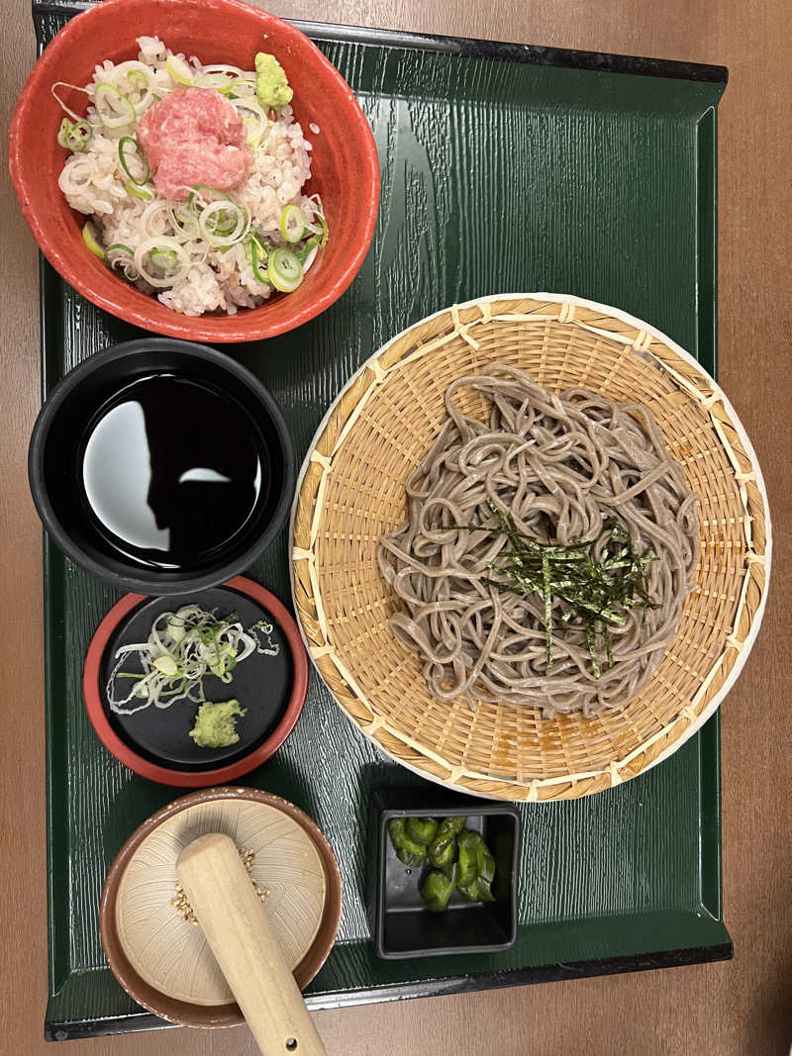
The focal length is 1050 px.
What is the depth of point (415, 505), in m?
0.487
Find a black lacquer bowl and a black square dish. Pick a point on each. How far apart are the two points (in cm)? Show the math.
Black lacquer bowl: pixel (166, 467), depth ≈ 44.6 cm
Black square dish: pixel (404, 882), depth ≈ 50.6 cm
Gap across the image ≈ 22.1 cm
Depth gap = 50.6 - 44.6 = 6.0 cm
Total distance = √(gap across the image² + depth gap²) = √(22.1² + 6.0²) = 22.9 cm
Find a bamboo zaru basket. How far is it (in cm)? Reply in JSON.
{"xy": [377, 505], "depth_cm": 48.4}
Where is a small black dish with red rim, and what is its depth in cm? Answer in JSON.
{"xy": [174, 722], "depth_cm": 47.2}
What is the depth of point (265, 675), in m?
0.480
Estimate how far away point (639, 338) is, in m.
0.479
